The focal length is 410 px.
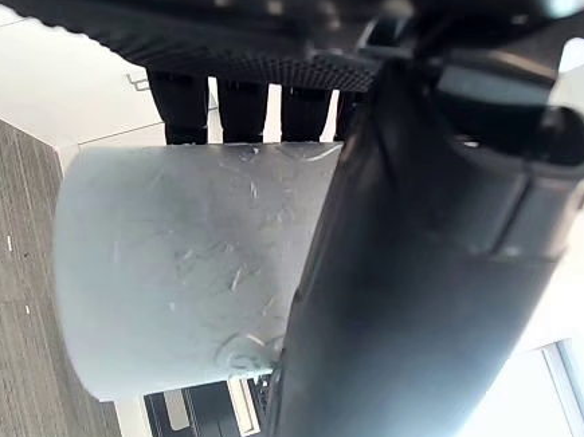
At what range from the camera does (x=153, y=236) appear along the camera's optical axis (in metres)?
0.09

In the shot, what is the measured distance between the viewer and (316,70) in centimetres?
8.1

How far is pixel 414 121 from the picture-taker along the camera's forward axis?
48mm

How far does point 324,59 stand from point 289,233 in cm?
3.7

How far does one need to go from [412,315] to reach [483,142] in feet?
0.09

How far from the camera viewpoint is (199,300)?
0.09m

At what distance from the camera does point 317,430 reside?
6.8 centimetres

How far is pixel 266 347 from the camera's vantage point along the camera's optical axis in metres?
0.09

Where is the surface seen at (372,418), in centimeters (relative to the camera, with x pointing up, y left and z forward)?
(-3.0, -1.2, 6.3)

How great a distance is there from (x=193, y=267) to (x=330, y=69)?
1.94 inches

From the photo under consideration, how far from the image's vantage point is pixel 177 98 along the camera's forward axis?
4.27 inches

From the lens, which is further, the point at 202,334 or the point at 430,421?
the point at 202,334

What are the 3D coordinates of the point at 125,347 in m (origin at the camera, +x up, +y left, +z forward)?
(-0.026, 0.034, 0.087)

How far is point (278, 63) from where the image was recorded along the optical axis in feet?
0.26

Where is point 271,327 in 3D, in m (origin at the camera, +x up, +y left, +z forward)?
(-0.023, 0.004, 0.087)

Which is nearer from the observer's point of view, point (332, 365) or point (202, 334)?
point (332, 365)

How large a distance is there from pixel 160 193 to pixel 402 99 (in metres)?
0.06

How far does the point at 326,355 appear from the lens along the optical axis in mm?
63

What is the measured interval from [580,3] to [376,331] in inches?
1.97

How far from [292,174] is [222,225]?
0.02m

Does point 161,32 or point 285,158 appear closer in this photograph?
point 161,32
